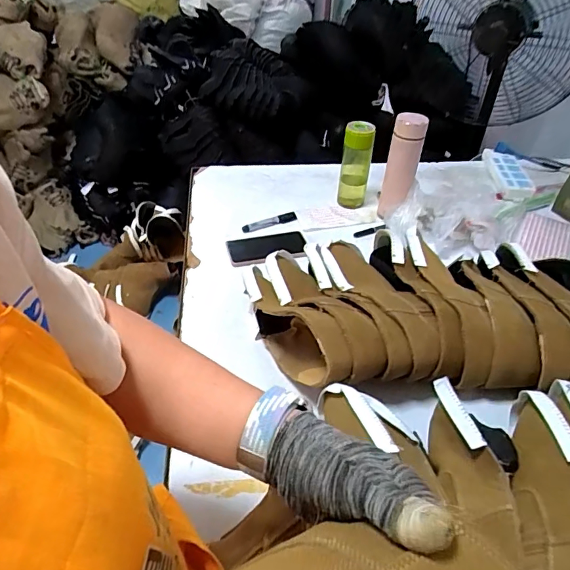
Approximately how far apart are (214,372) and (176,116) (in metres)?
1.925

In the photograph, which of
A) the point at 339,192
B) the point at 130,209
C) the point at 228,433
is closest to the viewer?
the point at 228,433

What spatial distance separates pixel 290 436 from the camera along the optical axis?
1.049 feet

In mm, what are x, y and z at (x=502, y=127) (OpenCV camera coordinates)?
(795, -575, 1654)

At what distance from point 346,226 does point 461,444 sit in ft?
1.992

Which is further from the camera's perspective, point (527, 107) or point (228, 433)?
point (527, 107)

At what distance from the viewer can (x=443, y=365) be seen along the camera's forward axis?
0.644 meters

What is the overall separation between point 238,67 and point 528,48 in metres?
1.161

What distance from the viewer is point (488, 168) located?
1256 millimetres

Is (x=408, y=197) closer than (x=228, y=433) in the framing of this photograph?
No

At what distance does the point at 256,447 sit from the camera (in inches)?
12.64

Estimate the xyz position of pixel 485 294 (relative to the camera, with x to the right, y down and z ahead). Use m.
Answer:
(0.309, 0.015, 0.708)

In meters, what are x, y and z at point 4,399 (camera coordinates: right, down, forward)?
(-0.113, 0.046, 0.186)

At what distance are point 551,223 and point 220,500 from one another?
97.9 centimetres

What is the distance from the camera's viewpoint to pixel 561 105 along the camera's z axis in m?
1.474

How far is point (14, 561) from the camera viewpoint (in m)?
0.170

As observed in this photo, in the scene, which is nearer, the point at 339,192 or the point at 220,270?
the point at 220,270

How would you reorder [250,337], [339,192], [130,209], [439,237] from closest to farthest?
[250,337] → [439,237] → [339,192] → [130,209]

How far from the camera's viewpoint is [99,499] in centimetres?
21.6

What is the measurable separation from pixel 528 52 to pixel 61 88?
198.2 centimetres

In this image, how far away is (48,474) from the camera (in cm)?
19.2

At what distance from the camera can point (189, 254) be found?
3.015 ft
